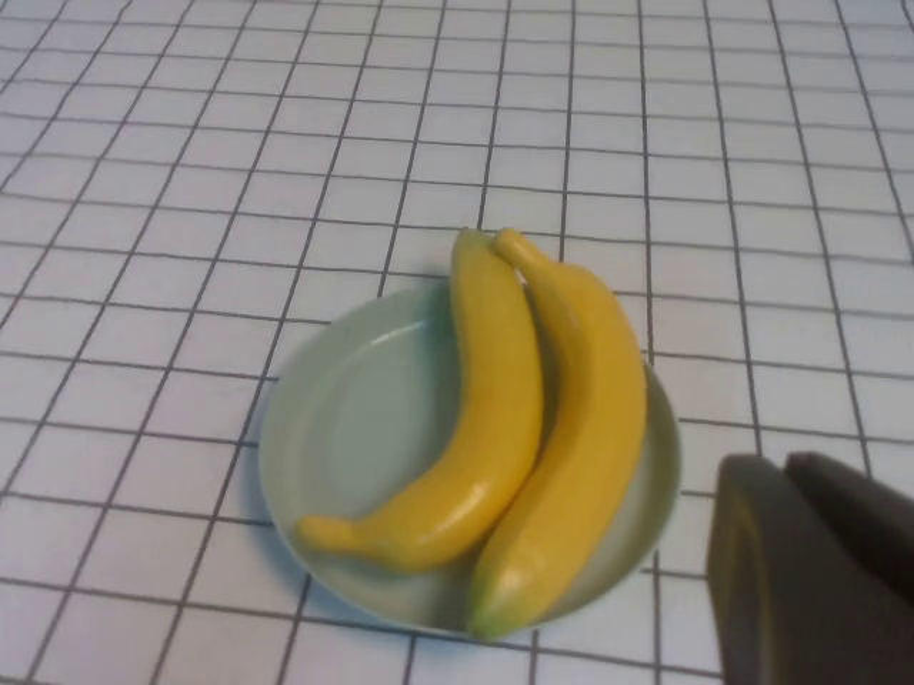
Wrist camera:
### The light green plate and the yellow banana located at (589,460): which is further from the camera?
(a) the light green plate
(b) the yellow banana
a

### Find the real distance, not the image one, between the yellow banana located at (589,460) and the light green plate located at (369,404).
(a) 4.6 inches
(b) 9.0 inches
a

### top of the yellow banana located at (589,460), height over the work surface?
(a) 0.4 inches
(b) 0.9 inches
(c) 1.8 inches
c

